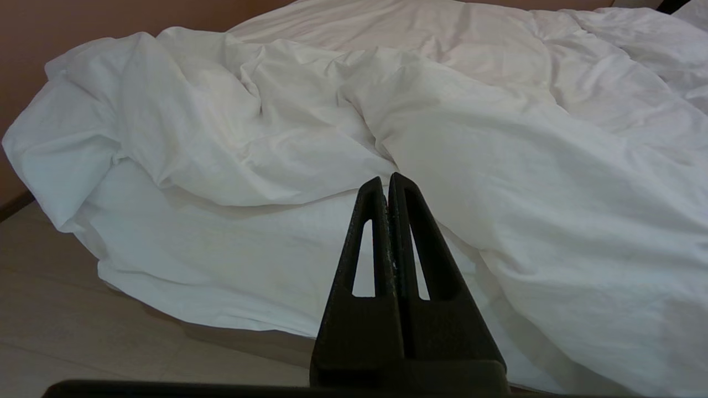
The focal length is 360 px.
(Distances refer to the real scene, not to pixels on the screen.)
Q: The spot at (515, 100) is how far from the spot at (231, 244)?
A: 18.7 in.
Q: Which of these two is further from the camera: the spot at (664, 105), the spot at (515, 100)?
A: The spot at (664, 105).
Q: Verify: the spot at (43, 61) has smaller depth from the camera than the spot at (281, 354).
A: No.
Q: camera-to-spot at (87, 294) minus camera-to-spot at (551, 199)?
A: 24.8 in.
Q: From the camera, how far is the spot at (231, 244)?
A: 23.2 in.
